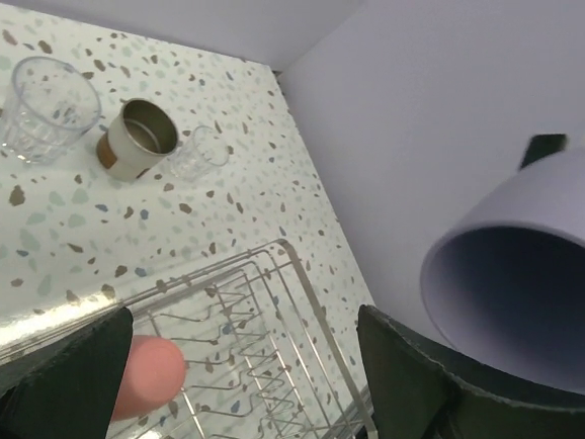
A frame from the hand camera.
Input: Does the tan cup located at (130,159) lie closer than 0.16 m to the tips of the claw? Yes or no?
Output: No
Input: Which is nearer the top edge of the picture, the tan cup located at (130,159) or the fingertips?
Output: The tan cup located at (130,159)
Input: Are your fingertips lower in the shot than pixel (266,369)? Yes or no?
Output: No
